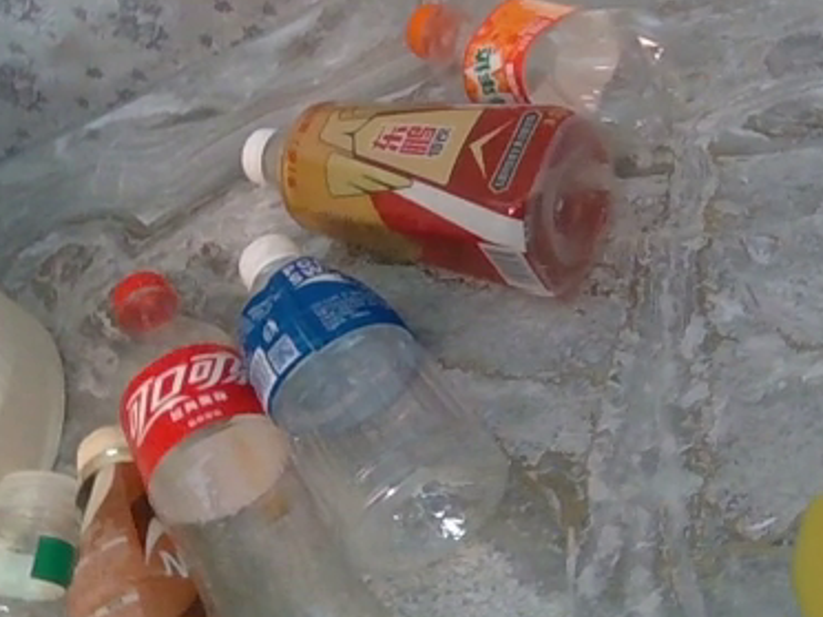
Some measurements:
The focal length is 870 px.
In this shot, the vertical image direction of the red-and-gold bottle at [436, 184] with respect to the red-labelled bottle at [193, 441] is up.
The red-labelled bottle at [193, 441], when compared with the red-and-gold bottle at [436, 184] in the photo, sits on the left.
